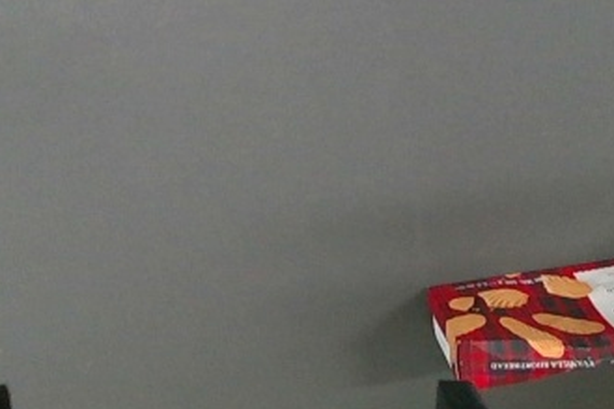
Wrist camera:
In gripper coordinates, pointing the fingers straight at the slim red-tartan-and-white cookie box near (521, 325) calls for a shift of 20cm to the right and 14cm down.
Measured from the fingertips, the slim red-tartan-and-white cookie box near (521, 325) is 43cm away.
